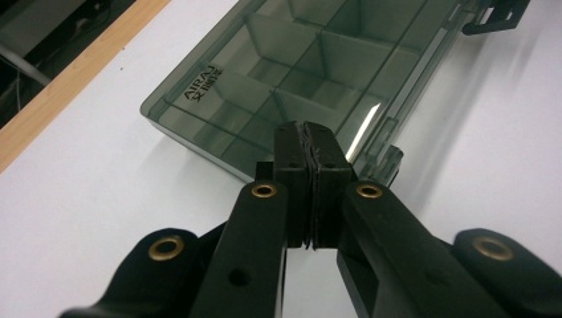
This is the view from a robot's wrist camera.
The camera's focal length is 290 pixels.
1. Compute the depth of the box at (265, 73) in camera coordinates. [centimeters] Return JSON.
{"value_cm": 22.3}
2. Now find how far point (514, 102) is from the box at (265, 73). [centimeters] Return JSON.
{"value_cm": 16.2}
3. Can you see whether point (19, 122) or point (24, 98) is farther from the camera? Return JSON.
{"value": "point (24, 98)"}
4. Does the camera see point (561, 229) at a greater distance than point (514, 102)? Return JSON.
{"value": false}
